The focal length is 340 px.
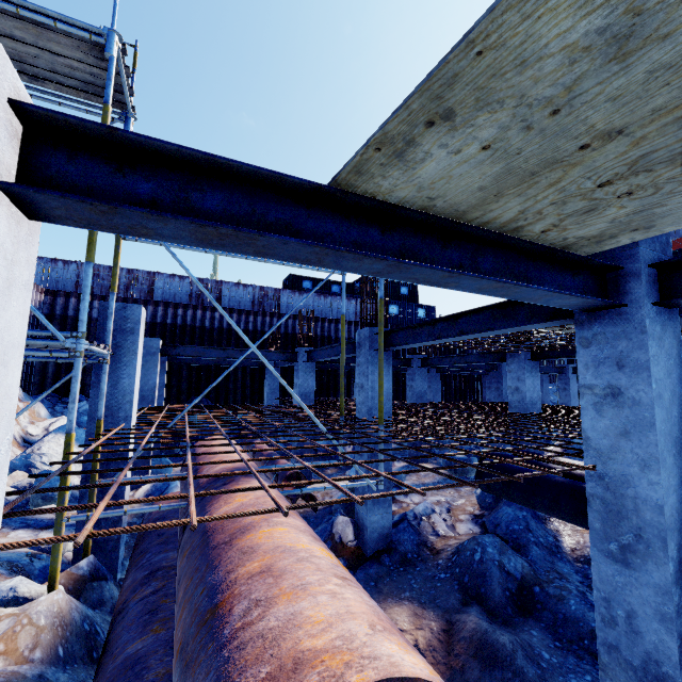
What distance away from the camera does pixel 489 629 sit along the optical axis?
4.61m

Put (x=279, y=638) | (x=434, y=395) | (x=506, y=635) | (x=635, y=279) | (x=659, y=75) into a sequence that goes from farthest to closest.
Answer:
1. (x=434, y=395)
2. (x=506, y=635)
3. (x=635, y=279)
4. (x=279, y=638)
5. (x=659, y=75)

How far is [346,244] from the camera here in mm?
2146

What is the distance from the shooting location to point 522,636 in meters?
4.64

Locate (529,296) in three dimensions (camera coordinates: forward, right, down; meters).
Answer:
(2.87, 1.58, -0.37)

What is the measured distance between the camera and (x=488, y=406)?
486 inches

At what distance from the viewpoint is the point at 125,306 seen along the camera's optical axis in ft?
18.7

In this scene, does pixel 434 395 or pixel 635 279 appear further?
pixel 434 395

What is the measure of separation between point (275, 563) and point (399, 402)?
1257cm

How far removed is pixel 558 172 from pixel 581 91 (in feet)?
1.80

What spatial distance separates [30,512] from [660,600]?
4589 millimetres

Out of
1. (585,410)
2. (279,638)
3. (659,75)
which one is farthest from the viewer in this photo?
(585,410)

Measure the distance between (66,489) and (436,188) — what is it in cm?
310

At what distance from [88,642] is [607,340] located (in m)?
5.93

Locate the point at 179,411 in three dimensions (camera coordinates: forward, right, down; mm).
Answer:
(8344, -3950, 1734)

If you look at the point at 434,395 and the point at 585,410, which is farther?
the point at 434,395

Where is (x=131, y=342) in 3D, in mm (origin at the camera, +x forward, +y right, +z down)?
(5680, -3488, 27)

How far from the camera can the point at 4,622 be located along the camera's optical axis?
3.14 m

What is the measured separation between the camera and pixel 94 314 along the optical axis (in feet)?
58.3

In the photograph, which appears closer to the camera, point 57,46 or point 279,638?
point 279,638

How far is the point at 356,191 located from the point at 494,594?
641 centimetres

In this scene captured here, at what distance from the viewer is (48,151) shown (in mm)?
1550

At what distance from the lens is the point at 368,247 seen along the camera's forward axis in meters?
2.21
